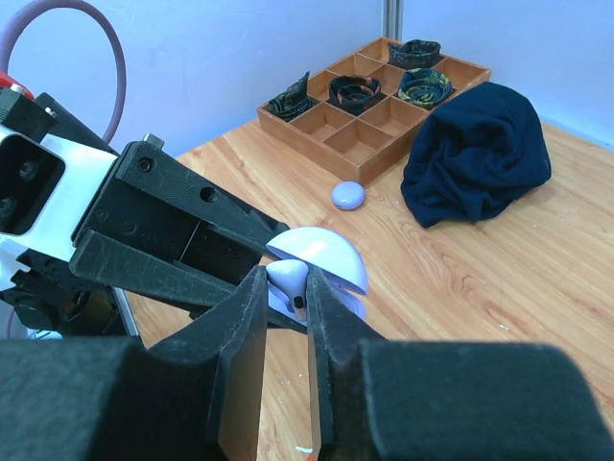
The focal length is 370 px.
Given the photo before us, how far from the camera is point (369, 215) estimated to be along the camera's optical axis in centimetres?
54.6

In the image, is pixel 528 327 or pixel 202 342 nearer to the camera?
pixel 202 342

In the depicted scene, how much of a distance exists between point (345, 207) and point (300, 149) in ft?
0.53

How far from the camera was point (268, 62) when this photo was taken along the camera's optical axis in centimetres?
73.7

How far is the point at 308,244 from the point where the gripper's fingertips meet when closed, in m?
0.01

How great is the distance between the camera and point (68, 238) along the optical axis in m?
0.18

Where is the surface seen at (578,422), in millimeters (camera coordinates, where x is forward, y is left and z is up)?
(30, -22, -16)

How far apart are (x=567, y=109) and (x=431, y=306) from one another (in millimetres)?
446

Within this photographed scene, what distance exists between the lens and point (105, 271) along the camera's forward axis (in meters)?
0.17

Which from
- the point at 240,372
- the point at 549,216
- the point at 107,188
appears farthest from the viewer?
the point at 549,216

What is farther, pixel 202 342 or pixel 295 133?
pixel 295 133

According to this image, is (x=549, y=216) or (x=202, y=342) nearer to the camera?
(x=202, y=342)

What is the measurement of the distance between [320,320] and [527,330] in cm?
40.4

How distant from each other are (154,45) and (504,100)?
0.54 metres

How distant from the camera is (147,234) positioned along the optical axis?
19.4 centimetres

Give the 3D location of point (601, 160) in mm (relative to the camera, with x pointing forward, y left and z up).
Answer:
(549, -442, 100)

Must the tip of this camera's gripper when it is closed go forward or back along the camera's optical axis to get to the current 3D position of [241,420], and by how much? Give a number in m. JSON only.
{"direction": "back", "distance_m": 0.076}

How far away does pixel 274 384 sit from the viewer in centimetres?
40.6

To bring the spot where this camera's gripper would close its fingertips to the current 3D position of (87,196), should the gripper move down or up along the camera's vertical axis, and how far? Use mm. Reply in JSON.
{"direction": "up", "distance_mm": 35}

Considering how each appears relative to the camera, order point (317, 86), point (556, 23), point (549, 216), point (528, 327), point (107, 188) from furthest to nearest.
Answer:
point (317, 86) → point (556, 23) → point (549, 216) → point (528, 327) → point (107, 188)

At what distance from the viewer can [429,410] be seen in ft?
0.10

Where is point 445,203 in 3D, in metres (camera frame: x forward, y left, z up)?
(0.515, -0.196, 0.034)

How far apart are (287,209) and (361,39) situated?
489 millimetres

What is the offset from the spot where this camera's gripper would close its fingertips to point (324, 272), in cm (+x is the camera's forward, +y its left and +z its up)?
(-0.2, -1.5, 0.2)

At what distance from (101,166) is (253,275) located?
0.11 m

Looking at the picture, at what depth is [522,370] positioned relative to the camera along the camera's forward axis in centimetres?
3.3

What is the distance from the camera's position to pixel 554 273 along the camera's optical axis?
44.4 cm
